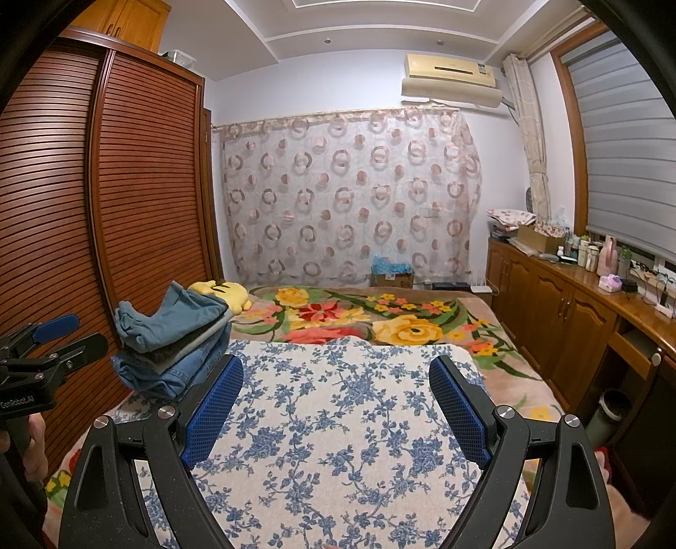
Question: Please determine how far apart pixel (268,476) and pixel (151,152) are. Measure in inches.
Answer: 50.6

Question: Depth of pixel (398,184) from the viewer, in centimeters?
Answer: 199.6

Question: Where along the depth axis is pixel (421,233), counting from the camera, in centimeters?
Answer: 208.9

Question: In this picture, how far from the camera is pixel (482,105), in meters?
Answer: 1.560

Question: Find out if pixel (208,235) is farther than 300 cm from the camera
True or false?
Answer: False.

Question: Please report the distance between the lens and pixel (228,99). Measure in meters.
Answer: 1.919

